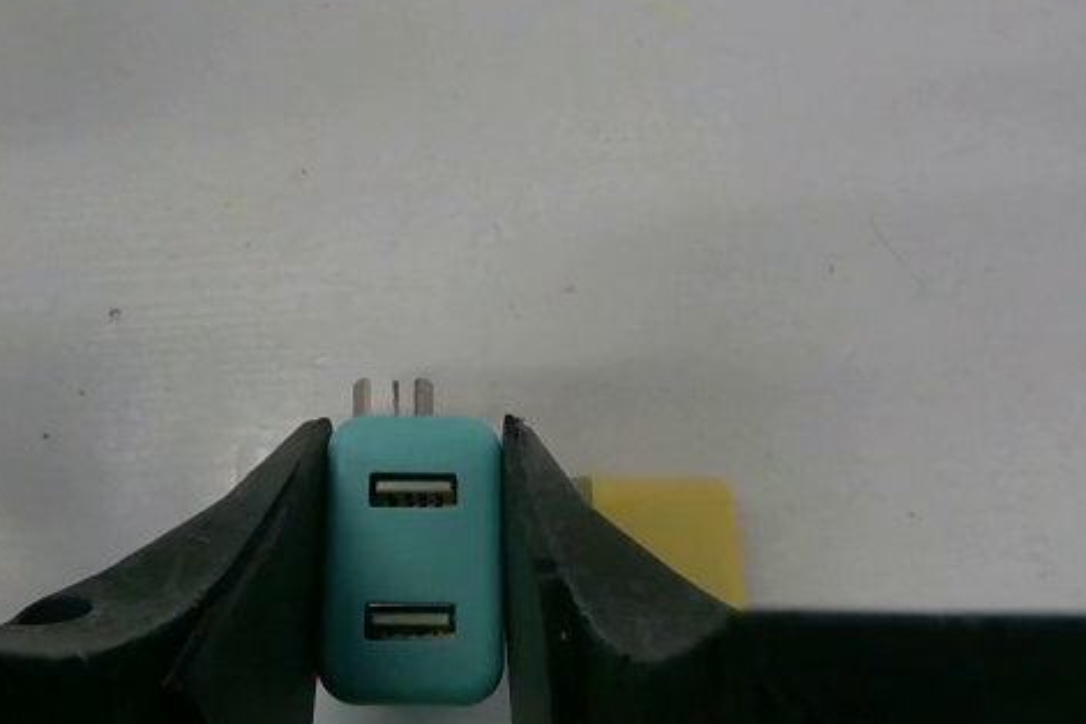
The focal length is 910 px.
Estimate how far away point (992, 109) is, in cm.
24.8
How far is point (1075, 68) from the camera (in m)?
0.252
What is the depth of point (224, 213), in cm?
23.6
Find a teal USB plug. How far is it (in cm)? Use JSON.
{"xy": [413, 563], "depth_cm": 13.1}
